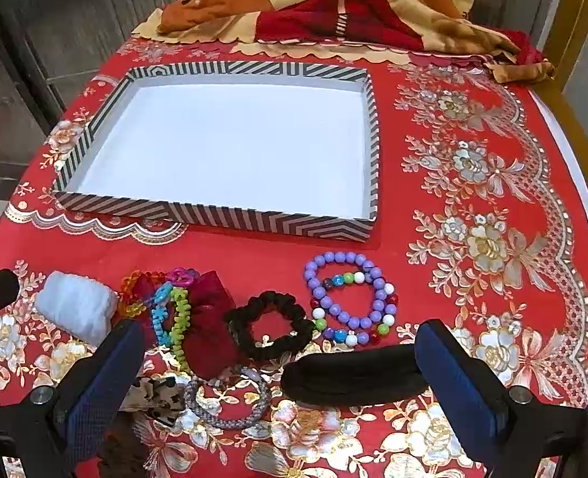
Input: I need the actual distance from the shallow striped tray at column 217, row 218 to the black scrunchie at column 266, row 325, not the on-screen one.
[1] 14 mm [2] 101 mm [3] 27 mm [4] 52 mm
Output: [2] 101 mm
Input: I need the actual distance from the dark red scrunchie at column 211, row 333 to the table at column 481, row 190, not the on-screen one.
[1] 308 mm [2] 598 mm
Output: [1] 308 mm
Input: I need the actual distance from pixel column 370, row 38 to pixel column 298, row 220, not the on-screen one.
[1] 787 mm [2] 385 mm
Output: [2] 385 mm
Input: I need the actual distance from pixel column 43, row 259 to pixel column 429, row 125, not the on-screen one.
[1] 475 mm [2] 1844 mm [3] 936 mm [4] 3634 mm
Output: [1] 475 mm
